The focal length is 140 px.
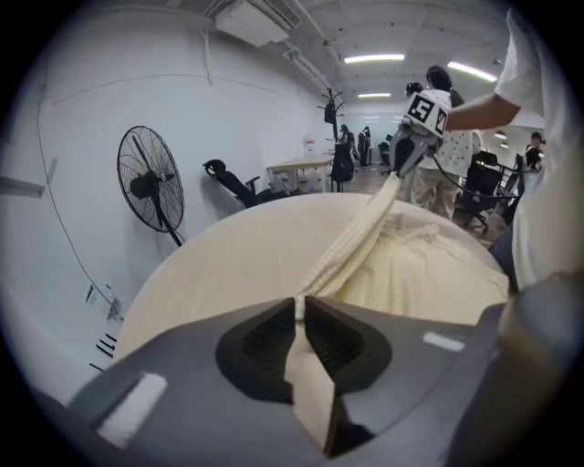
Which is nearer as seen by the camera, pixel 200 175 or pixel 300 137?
pixel 200 175

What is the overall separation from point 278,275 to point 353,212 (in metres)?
0.32

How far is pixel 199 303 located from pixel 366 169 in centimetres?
512.2

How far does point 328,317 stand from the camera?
79mm

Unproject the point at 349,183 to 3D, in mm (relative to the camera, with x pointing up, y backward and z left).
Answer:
(1123, -2991, -1256)

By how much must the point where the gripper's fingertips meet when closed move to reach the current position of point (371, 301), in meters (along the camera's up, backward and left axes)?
(-0.052, -0.068, -0.107)

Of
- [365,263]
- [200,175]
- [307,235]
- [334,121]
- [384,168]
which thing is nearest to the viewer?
[365,263]

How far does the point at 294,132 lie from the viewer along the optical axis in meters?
2.58

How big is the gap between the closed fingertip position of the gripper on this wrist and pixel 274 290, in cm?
14.9

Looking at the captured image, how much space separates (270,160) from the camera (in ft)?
6.96

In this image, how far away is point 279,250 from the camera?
33.4 centimetres

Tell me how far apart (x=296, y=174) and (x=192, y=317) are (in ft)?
9.89

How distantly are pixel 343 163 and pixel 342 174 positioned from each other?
0.14 metres

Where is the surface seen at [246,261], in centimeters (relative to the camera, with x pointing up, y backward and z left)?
(-7.2, -31.8, 11.8)

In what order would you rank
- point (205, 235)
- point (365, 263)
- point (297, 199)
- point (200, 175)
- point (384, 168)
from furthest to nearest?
point (384, 168), point (200, 175), point (297, 199), point (205, 235), point (365, 263)

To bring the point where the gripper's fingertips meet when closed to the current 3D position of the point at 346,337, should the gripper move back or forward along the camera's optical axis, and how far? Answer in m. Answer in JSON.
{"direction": "back", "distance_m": 0.048}

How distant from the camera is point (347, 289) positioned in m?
0.21

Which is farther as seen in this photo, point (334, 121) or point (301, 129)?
point (301, 129)

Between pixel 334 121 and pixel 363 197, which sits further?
pixel 334 121

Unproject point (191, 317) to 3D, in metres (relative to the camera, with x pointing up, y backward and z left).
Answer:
(-0.167, -0.200, 0.201)

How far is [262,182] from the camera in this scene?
2060mm

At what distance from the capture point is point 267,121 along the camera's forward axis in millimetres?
1881

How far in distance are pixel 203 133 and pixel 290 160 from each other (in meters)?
1.77

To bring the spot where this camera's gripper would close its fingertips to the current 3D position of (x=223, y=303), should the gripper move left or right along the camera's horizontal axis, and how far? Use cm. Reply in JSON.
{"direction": "left", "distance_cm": 14.6}

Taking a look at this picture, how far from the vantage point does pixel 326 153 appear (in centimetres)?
341.4

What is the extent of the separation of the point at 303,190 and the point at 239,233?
279.5cm

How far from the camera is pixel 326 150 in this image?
341.1cm
